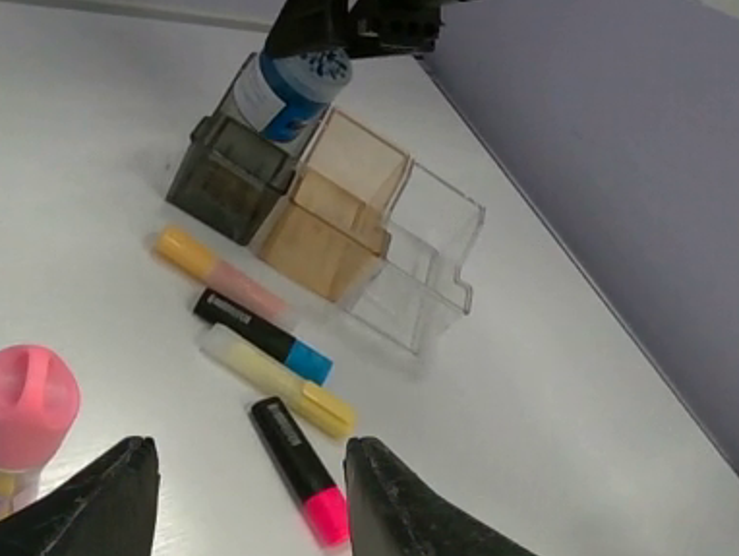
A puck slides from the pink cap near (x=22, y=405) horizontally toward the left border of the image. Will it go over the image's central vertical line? No
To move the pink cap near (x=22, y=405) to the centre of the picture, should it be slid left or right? Right
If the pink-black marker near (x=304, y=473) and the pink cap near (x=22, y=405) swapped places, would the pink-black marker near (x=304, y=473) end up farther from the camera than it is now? No
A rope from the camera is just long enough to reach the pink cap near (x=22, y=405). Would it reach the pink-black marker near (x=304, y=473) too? No
